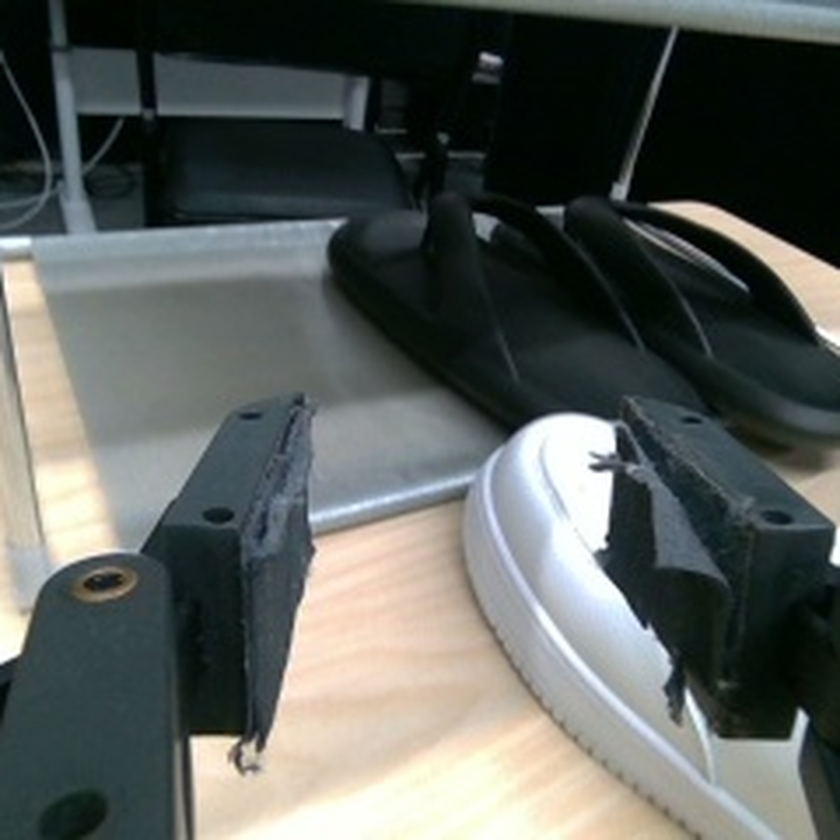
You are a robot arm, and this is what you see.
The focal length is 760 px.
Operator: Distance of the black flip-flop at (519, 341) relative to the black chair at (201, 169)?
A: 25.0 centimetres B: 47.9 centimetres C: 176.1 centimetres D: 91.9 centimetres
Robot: D: 91.9 centimetres
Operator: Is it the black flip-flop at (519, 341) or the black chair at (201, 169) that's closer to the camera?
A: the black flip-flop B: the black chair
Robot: A: the black flip-flop
